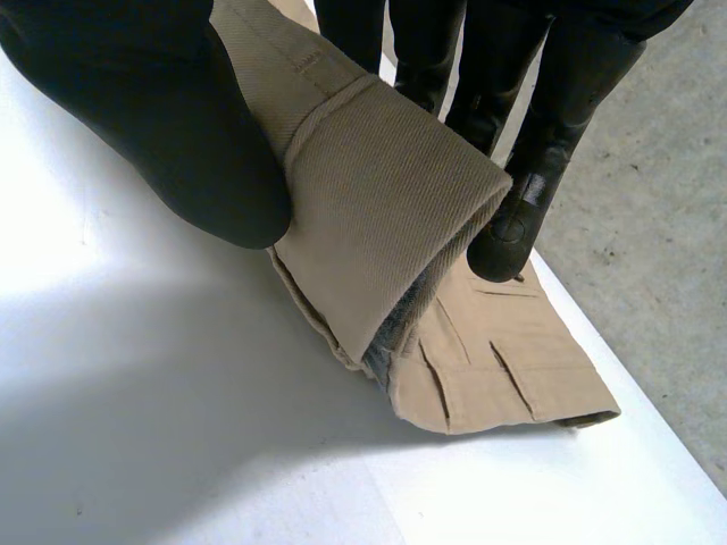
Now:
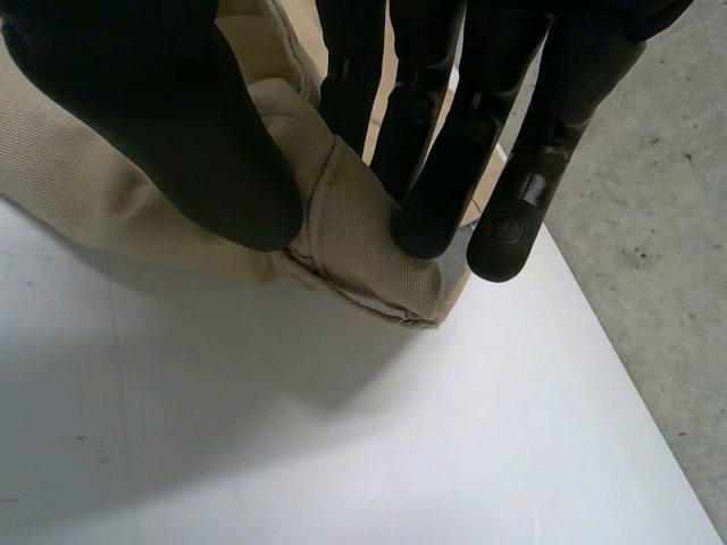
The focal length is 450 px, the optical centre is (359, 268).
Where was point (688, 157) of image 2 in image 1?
[635, 167]
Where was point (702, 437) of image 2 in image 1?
[680, 396]
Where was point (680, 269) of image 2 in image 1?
[644, 262]
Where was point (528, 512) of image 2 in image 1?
[592, 505]
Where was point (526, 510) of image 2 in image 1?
[590, 504]
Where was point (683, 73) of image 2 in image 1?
[620, 97]
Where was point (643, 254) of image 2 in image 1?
[611, 253]
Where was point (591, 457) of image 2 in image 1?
[612, 442]
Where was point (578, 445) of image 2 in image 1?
[602, 436]
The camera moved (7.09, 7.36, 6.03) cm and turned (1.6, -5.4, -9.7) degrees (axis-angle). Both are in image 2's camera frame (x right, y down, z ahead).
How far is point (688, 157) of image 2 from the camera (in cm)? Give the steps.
In image 1: (635, 167)
Lens distortion: small
With the camera's turn undone = (635, 167) rotated by (-1.6, 5.4, 9.7) degrees = (709, 228)
Disparity in y = 228 − 157 = 71 px
Pixels from centre = 228 − 268 = -40 px
Depth = (focal length × move down − pixels from centre × move ahead) ÷ disparity = (450 × 7.36 − (-40) × 6.03) ÷ 71 = (3312 − (-241.2)) ÷ 71 = 3553.2 ÷ 71 = 50.0 cm
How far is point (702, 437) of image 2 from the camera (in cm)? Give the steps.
In image 1: (680, 396)
Lens distortion: small
With the camera's turn undone = (680, 396) rotated by (-1.6, 5.4, 9.7) degrees = (722, 481)
Disparity in y = 481 − 437 = 44 px
Pixels from centre = 481 − 268 = 213 px
Depth = (focal length × move down − pixels from centre × move ahead) ÷ disparity = (450 × 7.36 − 213 × 6.03) ÷ 44 = (3312 − 1284.39) ÷ 44 = 2027.61 ÷ 44 = 46.1 cm
